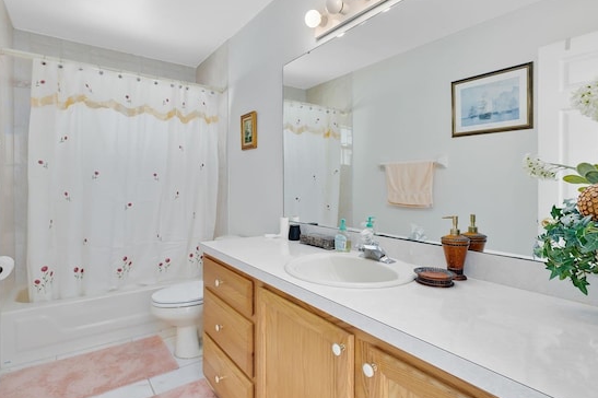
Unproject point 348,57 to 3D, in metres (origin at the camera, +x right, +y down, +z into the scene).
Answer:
(0.24, -0.71, 1.64)

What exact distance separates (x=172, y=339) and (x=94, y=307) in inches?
23.4

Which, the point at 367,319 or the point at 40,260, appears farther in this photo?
the point at 40,260

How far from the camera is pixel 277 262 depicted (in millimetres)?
1364

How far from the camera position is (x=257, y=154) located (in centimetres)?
240

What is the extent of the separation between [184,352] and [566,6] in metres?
2.51

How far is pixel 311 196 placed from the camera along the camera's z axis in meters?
1.92

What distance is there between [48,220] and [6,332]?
28.5 inches

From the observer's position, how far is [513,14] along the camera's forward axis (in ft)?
3.47

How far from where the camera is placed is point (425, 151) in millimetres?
1321

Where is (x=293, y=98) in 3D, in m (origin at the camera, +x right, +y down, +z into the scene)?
(-0.04, -0.61, 1.99)

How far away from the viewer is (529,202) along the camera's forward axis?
1.04 metres

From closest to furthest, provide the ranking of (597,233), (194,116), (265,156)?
(597,233) < (265,156) < (194,116)

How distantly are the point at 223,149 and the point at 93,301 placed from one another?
1529 mm

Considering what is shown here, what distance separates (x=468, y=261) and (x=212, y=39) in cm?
258

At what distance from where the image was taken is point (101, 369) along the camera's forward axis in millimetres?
2035

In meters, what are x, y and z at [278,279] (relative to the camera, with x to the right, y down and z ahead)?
(-0.07, 0.28, 1.15)

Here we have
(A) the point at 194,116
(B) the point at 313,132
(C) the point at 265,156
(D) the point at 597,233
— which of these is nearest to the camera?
(D) the point at 597,233

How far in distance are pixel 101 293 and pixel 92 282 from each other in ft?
0.34

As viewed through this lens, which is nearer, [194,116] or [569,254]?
[569,254]

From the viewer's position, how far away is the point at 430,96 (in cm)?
130

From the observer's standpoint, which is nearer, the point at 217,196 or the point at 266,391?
the point at 266,391

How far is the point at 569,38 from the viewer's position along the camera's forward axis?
948 millimetres
